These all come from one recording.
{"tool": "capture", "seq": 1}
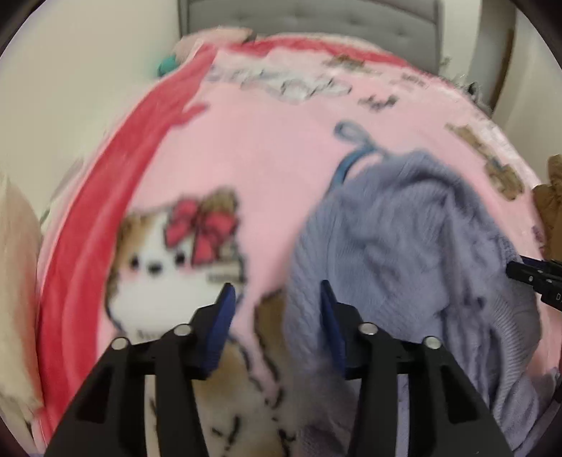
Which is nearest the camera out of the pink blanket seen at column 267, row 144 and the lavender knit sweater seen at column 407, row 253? Closer: the lavender knit sweater
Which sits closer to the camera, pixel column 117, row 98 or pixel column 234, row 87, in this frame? It looks like pixel column 234, row 87 is nearer.
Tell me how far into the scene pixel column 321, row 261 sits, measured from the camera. Close to 5.0 in.
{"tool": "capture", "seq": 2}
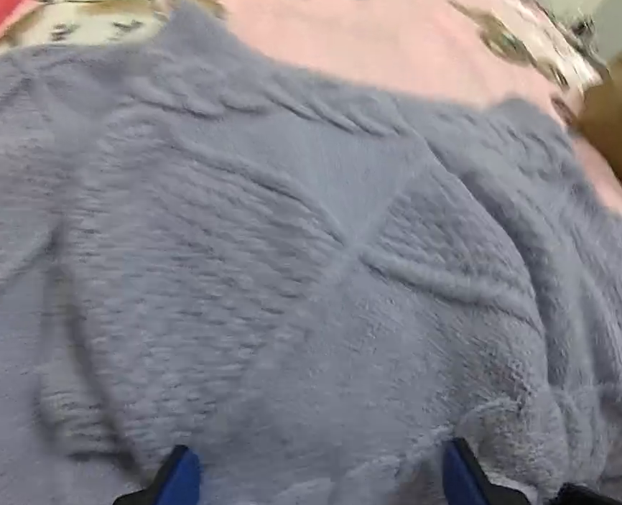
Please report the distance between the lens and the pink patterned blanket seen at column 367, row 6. About 17.7 in from the camera.
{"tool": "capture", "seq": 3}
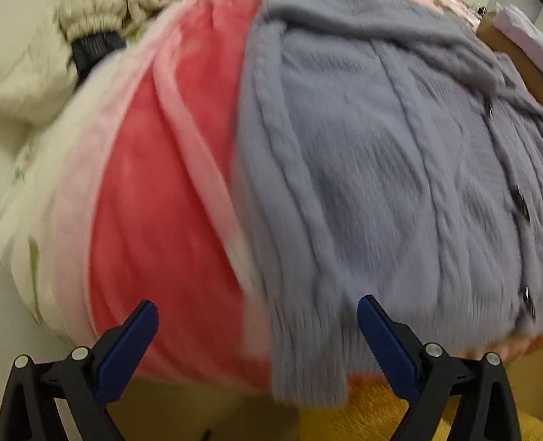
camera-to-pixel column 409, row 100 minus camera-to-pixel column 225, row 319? About 2.0 in.
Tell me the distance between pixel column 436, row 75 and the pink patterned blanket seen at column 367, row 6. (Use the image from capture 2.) My estimate is 5.6 in.
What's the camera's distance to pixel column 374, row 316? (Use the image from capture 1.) Pixel column 374, row 316 sits about 5.1 in away.
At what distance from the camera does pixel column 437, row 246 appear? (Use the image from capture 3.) 5.5 in from the camera.
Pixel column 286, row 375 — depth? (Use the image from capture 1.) That's 4.5 in.
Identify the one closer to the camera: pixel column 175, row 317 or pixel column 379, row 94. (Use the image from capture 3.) It looks like pixel column 175, row 317 is nearer.
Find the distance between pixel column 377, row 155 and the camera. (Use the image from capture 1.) It's 9.5 in away.
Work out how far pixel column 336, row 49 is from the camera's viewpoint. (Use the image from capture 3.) About 7.9 in.
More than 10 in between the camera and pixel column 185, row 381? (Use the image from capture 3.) Nope
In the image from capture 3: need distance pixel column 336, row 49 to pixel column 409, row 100 Best guess: 3.5 in.
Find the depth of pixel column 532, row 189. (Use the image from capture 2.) It's roughly 8.5 in from the lens.
